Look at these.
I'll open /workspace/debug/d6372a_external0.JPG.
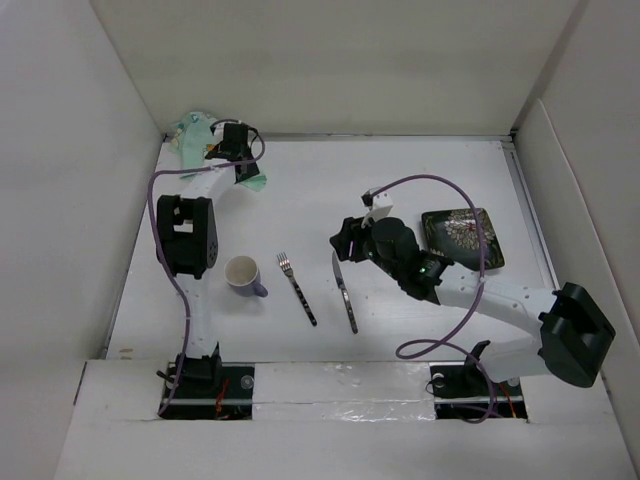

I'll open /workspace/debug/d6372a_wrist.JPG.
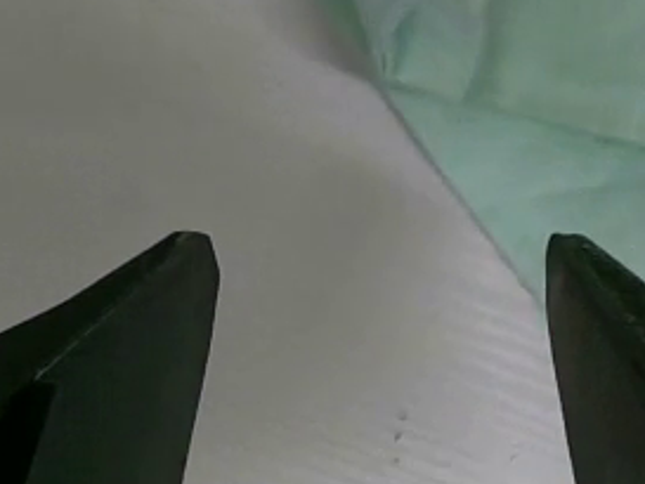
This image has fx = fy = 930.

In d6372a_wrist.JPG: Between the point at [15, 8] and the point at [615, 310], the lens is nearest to the point at [615, 310].
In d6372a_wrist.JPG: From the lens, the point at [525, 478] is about 20 centimetres away.
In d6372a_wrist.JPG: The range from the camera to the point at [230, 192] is 19 centimetres.
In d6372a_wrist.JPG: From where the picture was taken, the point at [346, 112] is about 18 centimetres away.
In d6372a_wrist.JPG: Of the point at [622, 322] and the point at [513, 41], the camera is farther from the point at [513, 41].
